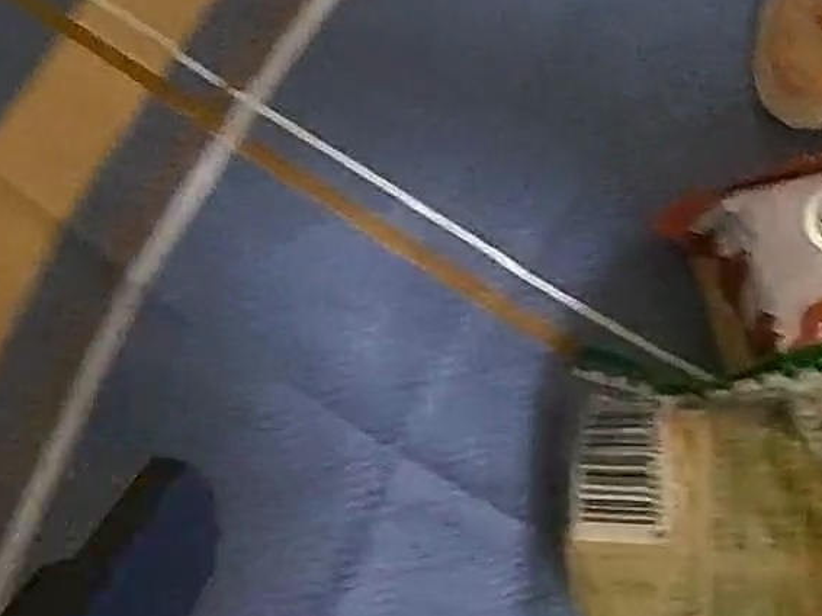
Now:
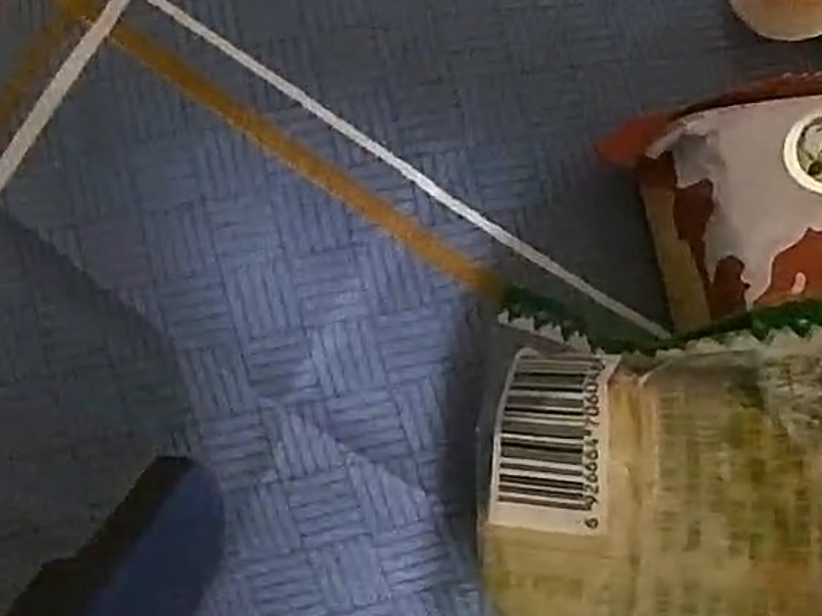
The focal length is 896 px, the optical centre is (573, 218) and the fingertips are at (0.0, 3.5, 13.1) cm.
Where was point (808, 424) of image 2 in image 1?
out of view
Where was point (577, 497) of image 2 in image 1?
[646, 513]
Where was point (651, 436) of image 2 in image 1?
[703, 458]
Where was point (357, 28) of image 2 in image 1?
[445, 133]
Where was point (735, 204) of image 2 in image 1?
[767, 268]
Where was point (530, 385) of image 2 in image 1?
[604, 424]
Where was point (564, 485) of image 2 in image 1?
[635, 505]
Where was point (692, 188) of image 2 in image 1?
[731, 256]
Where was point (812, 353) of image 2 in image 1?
out of view
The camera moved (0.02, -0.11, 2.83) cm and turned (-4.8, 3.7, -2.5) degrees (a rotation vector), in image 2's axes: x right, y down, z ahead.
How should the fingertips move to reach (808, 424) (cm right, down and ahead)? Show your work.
Same point in image 1: out of view, so can't triangulate
Depth ≈ 11.1 cm
Right of the camera ≈ 3.0 cm
Down from the camera ≈ 2.7 cm
From the fingertips = (right, down, depth) - fingertips = (3.0, 2.7, 11.1) - (0.0, 3.5, 13.1) = (3.0, -0.8, -2.0) cm
Would closing now pinch that exact spot? maybe
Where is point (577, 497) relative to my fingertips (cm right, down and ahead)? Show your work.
Same point in image 1: (646, 513)
Lens distortion: small
Without the rotation = (646, 513) rotated by (4.8, -3.7, 2.5) degrees = (576, 433)
Disparity in y = 433 - 497 = -64 px
Pixels from centre = 433 - 218 = 215 px
Depth = (focal length · move down - pixels from centre · move ahead) / disparity = (896 · (-0.11) - 215 · 2.83) / (-64) = (-98.56 - 608.45) / (-64) = -707.01 / (-64) = 11.0 cm
Right of the camera ≈ 0.1 cm
Down from the camera ≈ 3.6 cm
From the fingertips = (right, down, depth) - fingertips = (0.1, 3.6, 11.0) - (0.0, 3.5, 13.1) = (0.1, 0.1, -2.1) cm
Would closing now pinch that exact spot? yes
